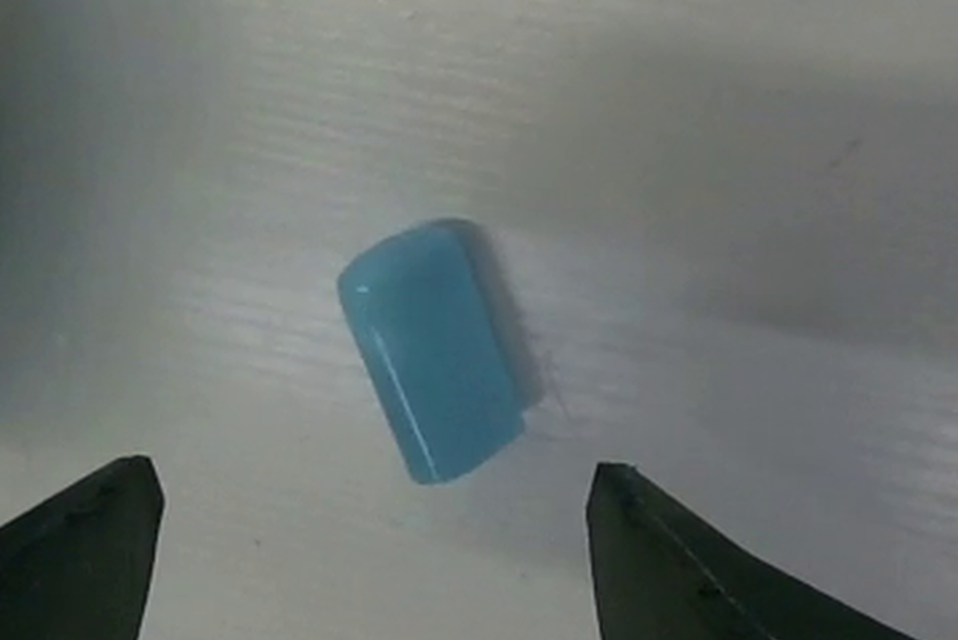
Question: How far left or right should I steer the arm to line up with the blue cap at (434, 352)? (Unit: centimetres) Digits only. Positive means right.
Answer: +1

Question: Work out how far the blue cap at (434, 352) is from the camera's viewpoint. (Unit: centimetres) Digits only.
Answer: 17

